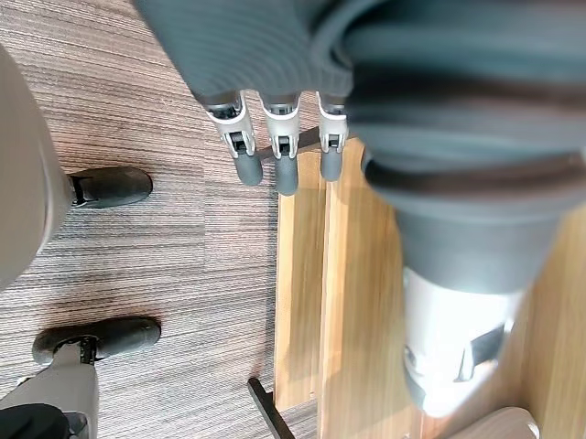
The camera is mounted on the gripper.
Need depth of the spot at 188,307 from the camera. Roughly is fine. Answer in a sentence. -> Its depth is about 57 cm.
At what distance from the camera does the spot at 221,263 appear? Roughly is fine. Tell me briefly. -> Somewhere near 59 cm.
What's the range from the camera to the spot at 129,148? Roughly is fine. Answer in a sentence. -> I'd estimate 49 cm.
